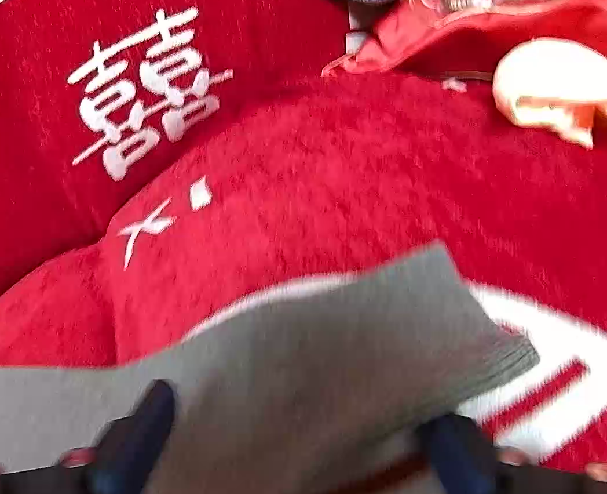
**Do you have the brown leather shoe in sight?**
No

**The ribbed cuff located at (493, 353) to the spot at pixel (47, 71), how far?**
0.418 m

